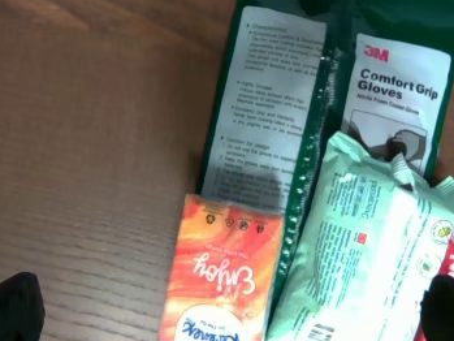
- Turn the picture upside down. Is the orange tissue packet at (224, 264) now to the right or left of the pale green wipes packet at (380, 219)?
- Right
- For someone opposite the camera, to bring the pale green wipes packet at (380, 219) closer to the orange tissue packet at (224, 264), should I say move it to your right or left?
- Right
